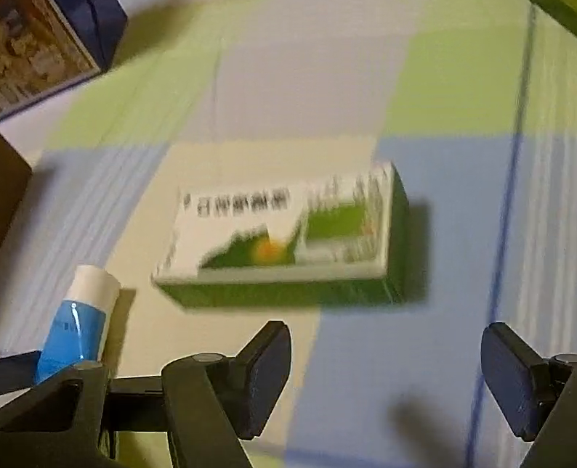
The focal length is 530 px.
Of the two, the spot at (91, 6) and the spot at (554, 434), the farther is the spot at (91, 6).
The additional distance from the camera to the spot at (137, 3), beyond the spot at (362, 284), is thirty-one centimetres.
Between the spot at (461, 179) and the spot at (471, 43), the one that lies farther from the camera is the spot at (471, 43).
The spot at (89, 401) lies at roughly eight centimetres from the camera.
